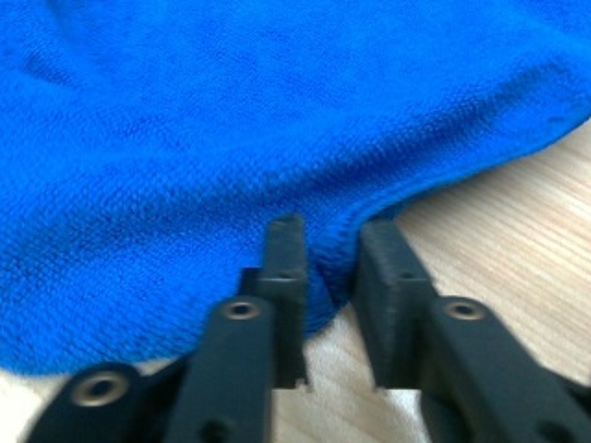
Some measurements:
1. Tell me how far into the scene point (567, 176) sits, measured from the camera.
133mm.
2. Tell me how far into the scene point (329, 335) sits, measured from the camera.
100mm.
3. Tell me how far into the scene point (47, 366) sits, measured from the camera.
90mm.
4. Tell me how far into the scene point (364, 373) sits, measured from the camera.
109mm.
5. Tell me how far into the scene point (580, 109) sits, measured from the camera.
122mm.
